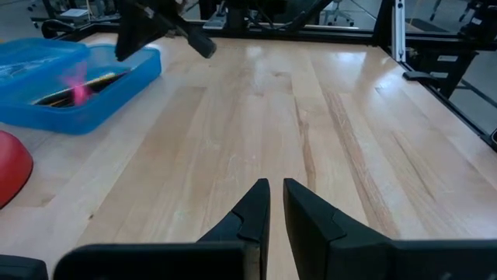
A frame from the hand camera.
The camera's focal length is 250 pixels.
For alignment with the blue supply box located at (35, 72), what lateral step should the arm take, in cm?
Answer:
Left by 31.3 cm.
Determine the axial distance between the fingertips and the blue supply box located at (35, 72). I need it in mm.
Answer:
263 mm.
